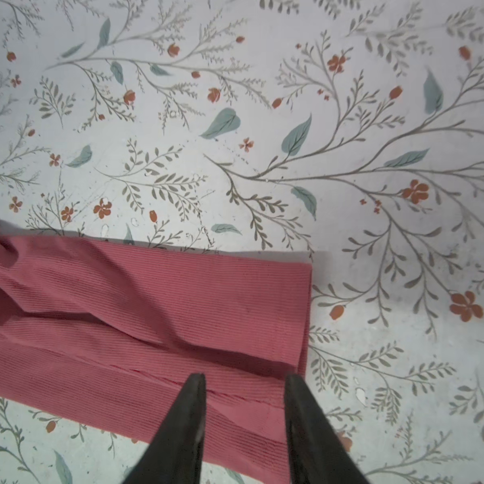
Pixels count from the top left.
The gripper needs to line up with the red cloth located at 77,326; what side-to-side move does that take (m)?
Left: 0.125 m

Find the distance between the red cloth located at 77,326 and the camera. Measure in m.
Around 0.204 m

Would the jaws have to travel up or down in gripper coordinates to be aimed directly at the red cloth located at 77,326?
Down

